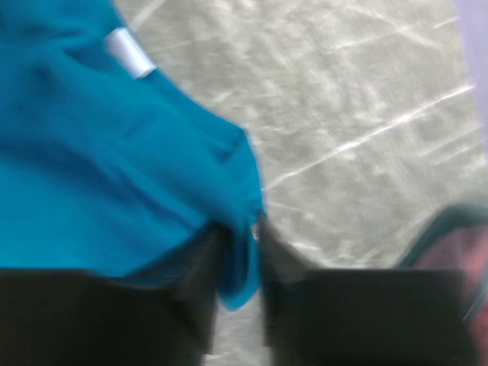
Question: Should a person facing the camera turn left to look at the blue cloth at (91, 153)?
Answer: no

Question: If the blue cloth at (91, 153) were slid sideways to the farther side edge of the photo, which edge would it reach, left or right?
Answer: right

